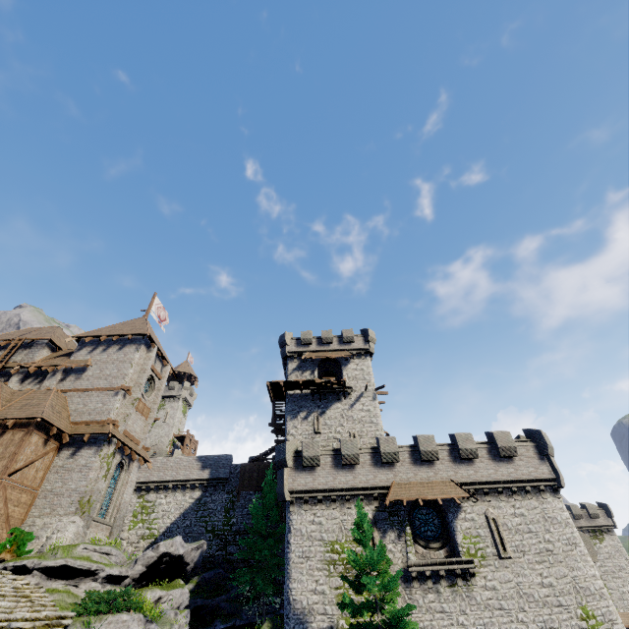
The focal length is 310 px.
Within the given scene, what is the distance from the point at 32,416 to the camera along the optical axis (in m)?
20.3

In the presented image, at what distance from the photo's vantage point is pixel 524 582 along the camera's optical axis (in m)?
19.5

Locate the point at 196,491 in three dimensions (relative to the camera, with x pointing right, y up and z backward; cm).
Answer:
(-1318, -1974, -3500)

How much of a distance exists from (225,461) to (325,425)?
13.9 meters

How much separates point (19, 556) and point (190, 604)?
51.1ft

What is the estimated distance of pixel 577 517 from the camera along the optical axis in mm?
47906

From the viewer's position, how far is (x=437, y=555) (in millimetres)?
20719

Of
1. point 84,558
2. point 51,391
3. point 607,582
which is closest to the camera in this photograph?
point 84,558

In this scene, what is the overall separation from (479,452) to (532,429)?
16.3ft

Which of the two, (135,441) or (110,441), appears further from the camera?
(135,441)

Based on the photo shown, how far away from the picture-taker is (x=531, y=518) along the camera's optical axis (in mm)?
21703

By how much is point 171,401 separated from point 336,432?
161 feet

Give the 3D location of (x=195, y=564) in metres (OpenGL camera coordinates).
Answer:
(-9.24, -19.36, -24.34)

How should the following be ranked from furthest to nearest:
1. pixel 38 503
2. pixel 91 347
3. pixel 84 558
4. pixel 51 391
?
pixel 91 347
pixel 51 391
pixel 38 503
pixel 84 558

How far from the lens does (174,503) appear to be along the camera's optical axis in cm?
3444

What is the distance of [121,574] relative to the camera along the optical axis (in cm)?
1958

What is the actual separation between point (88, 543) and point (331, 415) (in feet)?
68.3

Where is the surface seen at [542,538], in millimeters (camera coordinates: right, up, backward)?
(15158, -14896, -20953)

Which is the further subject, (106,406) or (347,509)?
(106,406)

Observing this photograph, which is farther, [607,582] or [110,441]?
[607,582]

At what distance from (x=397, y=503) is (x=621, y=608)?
4730cm

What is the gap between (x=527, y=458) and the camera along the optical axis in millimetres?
23906

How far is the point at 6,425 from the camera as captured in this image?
19.8 meters
